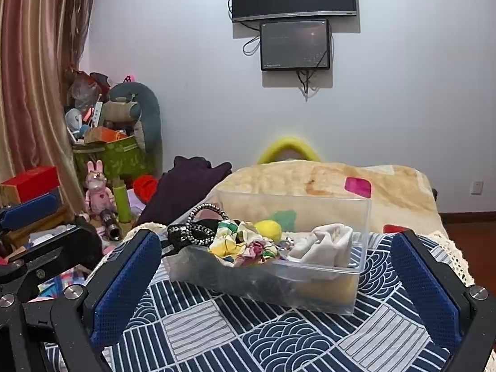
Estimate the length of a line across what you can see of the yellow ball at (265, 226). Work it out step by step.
Actual size ~ 4.1 cm
Endpoints: (257, 222), (281, 235)
Size in the image = sqrt((281 - 257)**2 + (235 - 222)**2) = 27 px
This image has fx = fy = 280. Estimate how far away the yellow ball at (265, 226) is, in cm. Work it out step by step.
Distance from the camera = focal length * actual size / size in the image = 280 * 4.1 / 27 = 42.5 cm
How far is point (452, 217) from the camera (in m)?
1.57
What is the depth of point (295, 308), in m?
0.28
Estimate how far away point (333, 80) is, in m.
1.54
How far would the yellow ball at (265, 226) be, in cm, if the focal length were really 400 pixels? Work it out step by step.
Distance from the camera = focal length * actual size / size in the image = 400 * 4.1 / 27 = 60.7 cm
